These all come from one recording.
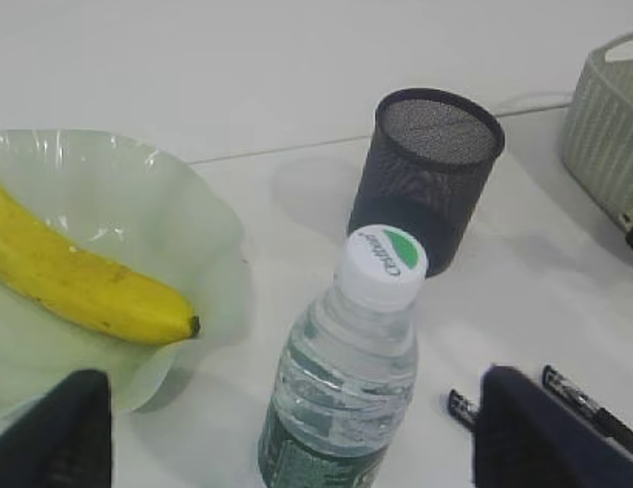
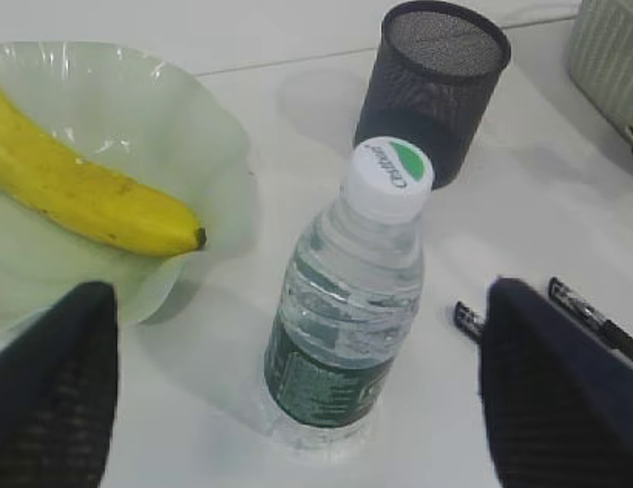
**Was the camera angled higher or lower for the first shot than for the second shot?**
higher

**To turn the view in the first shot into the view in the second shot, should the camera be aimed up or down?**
down

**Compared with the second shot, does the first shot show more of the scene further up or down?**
up

